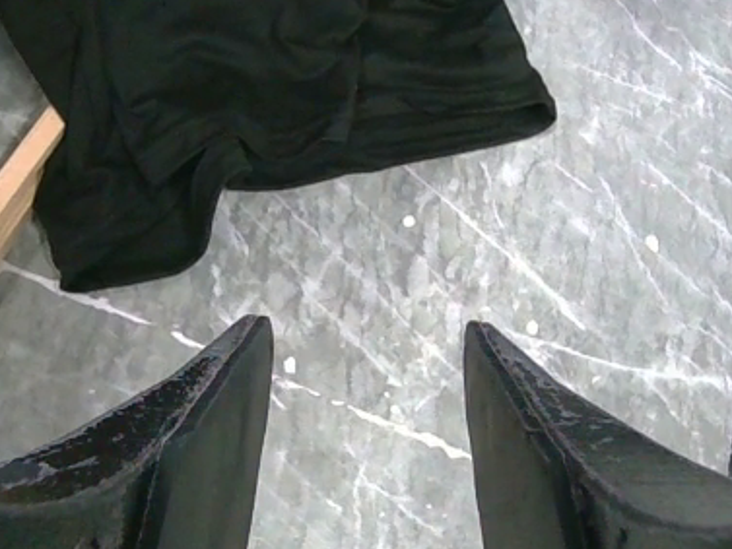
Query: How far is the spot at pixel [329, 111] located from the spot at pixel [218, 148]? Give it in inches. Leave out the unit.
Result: 2.8
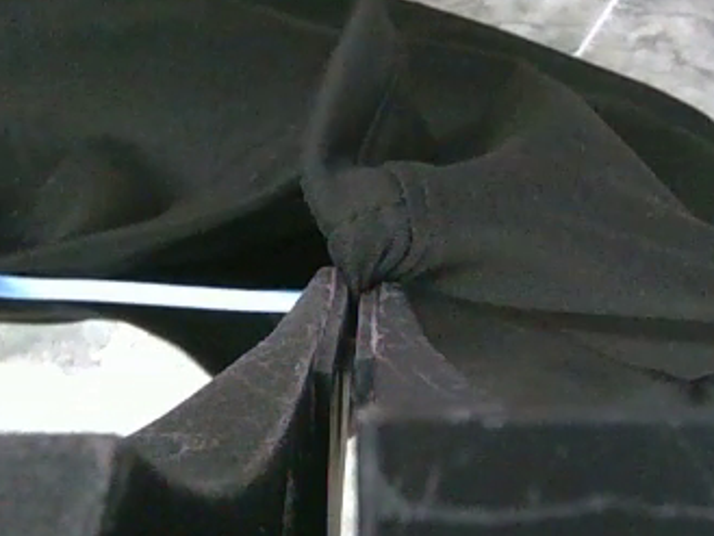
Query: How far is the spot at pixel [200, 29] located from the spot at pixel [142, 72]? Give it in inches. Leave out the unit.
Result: 1.2
